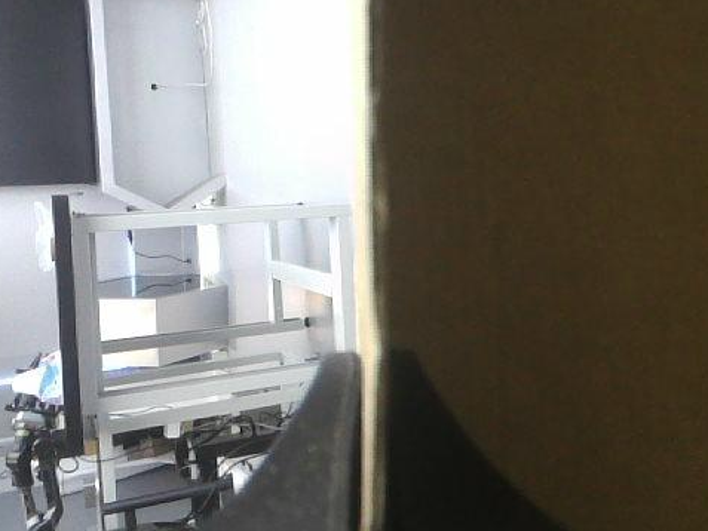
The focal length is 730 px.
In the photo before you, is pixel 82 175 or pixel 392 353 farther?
pixel 82 175

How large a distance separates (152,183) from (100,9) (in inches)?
42.42

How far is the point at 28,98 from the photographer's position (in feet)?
14.82

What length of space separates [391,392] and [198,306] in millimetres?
4011

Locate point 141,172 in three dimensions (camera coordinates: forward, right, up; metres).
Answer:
(4.538, -1.312, 0.576)

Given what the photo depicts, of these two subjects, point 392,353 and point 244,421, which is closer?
point 392,353

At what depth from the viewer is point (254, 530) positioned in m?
0.07

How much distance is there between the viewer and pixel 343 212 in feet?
8.21

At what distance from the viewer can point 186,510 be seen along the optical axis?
8.094 feet

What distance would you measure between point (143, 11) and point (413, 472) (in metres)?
4.85

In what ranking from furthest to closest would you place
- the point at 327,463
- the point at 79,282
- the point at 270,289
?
the point at 270,289 > the point at 79,282 > the point at 327,463

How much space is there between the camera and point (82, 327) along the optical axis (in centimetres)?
215.3

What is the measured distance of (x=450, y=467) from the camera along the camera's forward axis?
0.08m

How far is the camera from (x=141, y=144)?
4.53m

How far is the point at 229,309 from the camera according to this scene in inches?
164.08

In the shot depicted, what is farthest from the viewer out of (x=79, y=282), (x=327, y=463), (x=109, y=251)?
(x=109, y=251)

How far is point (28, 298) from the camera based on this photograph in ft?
15.25

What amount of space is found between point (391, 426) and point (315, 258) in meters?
2.92

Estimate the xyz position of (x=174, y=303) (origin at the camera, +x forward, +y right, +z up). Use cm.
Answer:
(394.0, -95.2, -19.8)

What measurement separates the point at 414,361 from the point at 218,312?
4.05m

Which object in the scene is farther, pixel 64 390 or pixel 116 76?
pixel 116 76

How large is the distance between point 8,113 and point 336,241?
2980 mm

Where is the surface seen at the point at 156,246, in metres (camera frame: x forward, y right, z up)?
(4.797, -1.281, 0.124)
